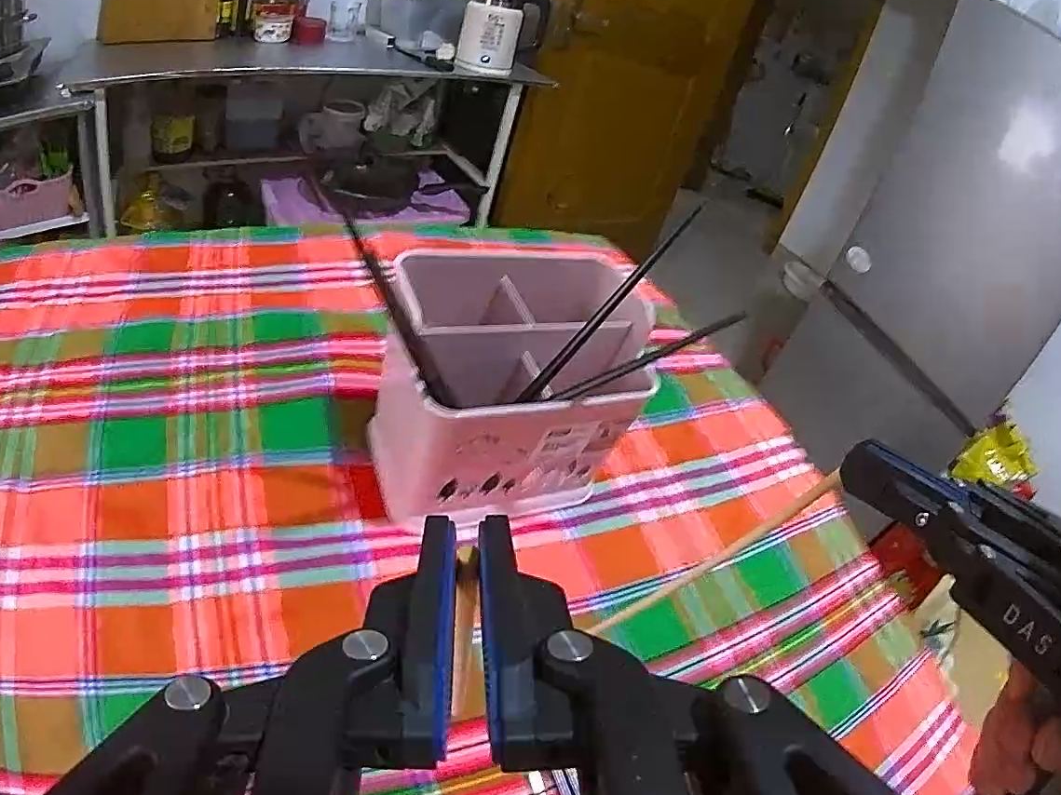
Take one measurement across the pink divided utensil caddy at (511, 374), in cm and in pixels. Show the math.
Actual size ≈ 16.8 cm
Edge pixels: (510, 253), (514, 514)
Size in the image = √((514 − 510)² + (514 − 253)²) = 261 px
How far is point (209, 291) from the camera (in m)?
0.476
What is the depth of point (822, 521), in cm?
41.2
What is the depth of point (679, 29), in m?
1.500
